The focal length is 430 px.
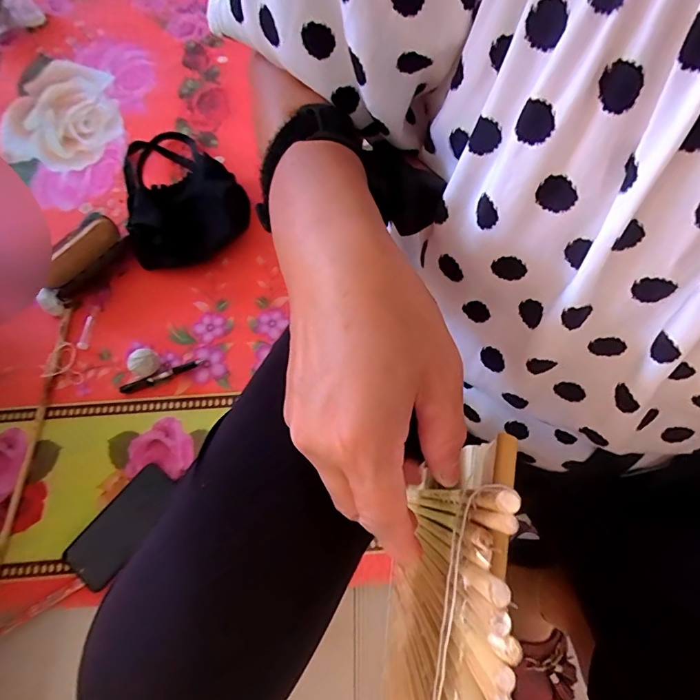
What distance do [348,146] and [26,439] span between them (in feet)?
2.310

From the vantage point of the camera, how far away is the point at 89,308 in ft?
2.358

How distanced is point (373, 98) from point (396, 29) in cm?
3.2

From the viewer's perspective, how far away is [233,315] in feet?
2.419

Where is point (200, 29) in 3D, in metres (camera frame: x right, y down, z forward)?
(-0.337, -0.722, 0.979)

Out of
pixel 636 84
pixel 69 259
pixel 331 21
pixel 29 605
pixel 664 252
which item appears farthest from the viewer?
pixel 69 259

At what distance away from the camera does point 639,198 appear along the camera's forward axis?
0.154 m

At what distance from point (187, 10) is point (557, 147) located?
3.854 feet

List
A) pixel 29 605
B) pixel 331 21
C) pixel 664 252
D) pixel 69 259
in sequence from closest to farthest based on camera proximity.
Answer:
1. pixel 664 252
2. pixel 331 21
3. pixel 29 605
4. pixel 69 259

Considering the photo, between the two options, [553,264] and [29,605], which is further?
[29,605]

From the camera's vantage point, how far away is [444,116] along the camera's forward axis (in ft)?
0.687

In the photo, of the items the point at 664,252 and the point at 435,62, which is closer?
the point at 664,252

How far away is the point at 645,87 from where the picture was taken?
0.463 ft

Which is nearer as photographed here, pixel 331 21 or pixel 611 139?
pixel 611 139

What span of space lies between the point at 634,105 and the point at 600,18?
2.9 cm

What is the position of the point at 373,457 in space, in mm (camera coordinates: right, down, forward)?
(9, 40, 161)

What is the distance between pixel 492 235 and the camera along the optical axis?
20.1 cm

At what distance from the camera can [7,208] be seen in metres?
0.677

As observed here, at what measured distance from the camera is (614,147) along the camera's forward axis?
156 millimetres

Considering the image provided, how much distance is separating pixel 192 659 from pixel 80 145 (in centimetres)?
94.6

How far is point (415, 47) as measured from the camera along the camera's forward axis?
190mm

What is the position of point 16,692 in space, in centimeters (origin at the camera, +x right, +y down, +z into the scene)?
(-43.7, 44.9, 56.8)
